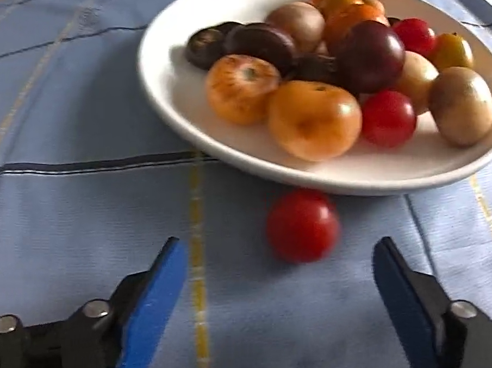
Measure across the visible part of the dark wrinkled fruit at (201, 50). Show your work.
Physical size: about 2.9 cm
Edges: (189, 62), (221, 32)
Apparent size = sqrt((221 - 189)^2 + (62 - 32)^2) = 44 px
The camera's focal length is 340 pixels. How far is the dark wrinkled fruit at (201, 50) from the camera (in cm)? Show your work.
Distance = focal length * physical size / apparent size = 340 * 2.9 / 44 = 22.4 cm
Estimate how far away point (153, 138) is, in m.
0.189
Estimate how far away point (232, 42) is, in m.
0.182
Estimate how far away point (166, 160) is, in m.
0.178
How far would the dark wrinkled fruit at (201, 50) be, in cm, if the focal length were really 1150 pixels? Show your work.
Distance = focal length * physical size / apparent size = 1150 * 2.9 / 44 = 75.8 cm
